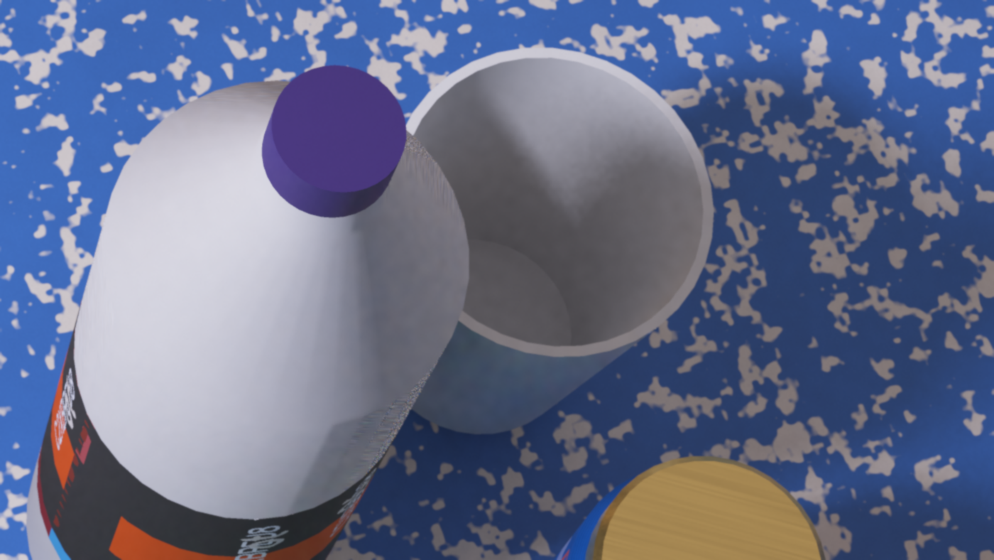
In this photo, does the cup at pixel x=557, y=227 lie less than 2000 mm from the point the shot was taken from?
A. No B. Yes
B.
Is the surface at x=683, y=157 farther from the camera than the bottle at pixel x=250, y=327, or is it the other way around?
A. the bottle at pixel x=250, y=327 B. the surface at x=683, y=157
B.
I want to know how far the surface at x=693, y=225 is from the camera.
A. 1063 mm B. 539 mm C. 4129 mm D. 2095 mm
A.
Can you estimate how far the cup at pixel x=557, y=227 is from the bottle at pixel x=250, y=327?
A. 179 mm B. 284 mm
B.
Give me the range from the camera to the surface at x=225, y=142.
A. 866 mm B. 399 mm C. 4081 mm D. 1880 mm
A.
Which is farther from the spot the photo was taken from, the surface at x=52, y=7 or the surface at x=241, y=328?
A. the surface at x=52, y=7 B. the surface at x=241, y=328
A.
